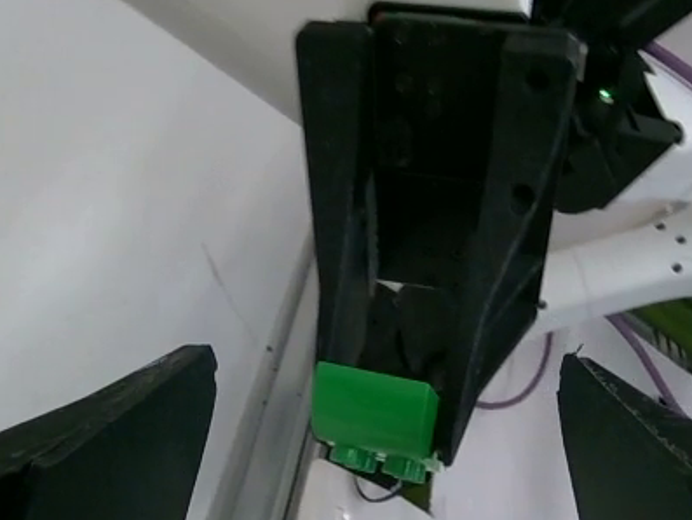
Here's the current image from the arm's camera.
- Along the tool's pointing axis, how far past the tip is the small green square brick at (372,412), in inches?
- 0.5 inches in the pointing direction.
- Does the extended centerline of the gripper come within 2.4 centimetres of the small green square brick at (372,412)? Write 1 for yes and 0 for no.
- 0
